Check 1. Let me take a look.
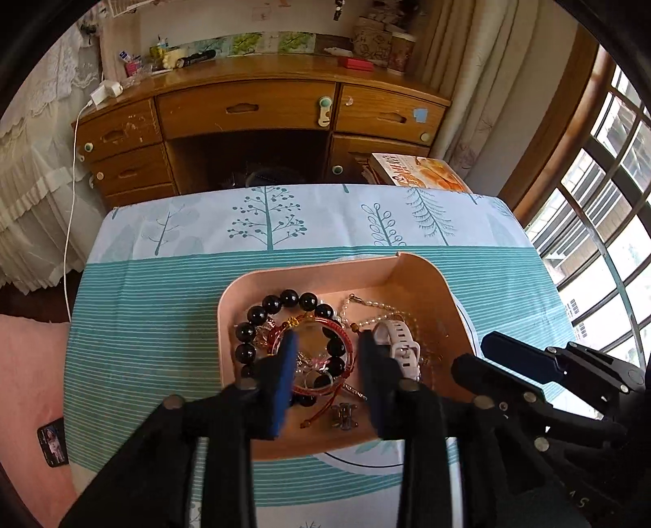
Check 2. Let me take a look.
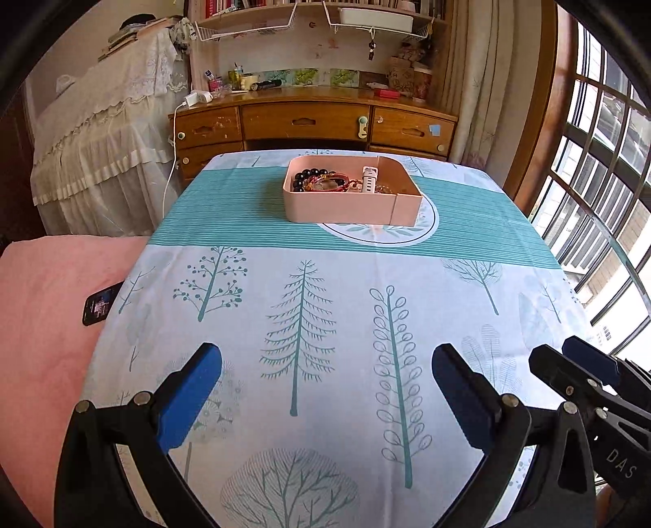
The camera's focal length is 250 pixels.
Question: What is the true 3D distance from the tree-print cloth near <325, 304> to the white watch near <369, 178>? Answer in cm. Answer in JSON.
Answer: {"answer_cm": 17.8}

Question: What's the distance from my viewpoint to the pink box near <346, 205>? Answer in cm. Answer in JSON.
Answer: {"answer_cm": 30.3}

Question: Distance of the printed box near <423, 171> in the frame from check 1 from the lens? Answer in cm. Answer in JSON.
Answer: {"answer_cm": 55.5}

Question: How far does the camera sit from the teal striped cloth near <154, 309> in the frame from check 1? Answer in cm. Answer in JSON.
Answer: {"answer_cm": 19.5}

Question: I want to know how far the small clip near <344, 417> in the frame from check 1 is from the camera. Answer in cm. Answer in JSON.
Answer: {"answer_cm": 15.8}

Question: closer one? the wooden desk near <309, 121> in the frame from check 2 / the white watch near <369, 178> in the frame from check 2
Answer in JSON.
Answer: {"answer": "white watch"}

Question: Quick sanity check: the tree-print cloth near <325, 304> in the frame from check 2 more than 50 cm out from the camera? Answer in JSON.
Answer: {"answer": false}

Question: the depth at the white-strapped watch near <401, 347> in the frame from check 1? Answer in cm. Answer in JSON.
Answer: {"answer_cm": 14.6}

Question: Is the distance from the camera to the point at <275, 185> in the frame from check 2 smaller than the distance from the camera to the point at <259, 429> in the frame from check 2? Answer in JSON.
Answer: {"answer": false}

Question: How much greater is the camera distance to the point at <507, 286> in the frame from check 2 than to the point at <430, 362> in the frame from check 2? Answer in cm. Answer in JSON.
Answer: {"answer_cm": 5.8}

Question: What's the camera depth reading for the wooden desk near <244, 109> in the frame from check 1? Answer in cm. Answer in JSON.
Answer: {"answer_cm": 53.4}

